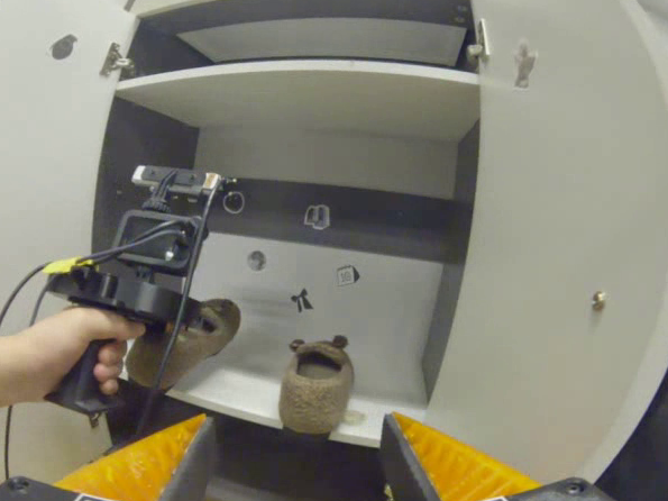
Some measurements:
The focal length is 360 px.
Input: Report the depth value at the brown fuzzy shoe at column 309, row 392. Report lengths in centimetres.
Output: Around 34.6 cm
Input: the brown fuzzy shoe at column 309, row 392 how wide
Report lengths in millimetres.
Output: Around 73 mm
